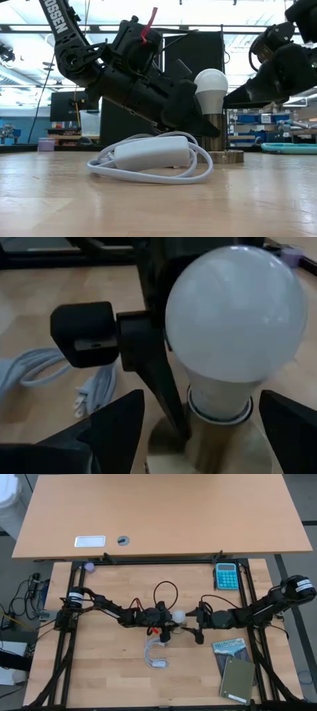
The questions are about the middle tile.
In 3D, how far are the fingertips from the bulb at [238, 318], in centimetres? 4.6 cm
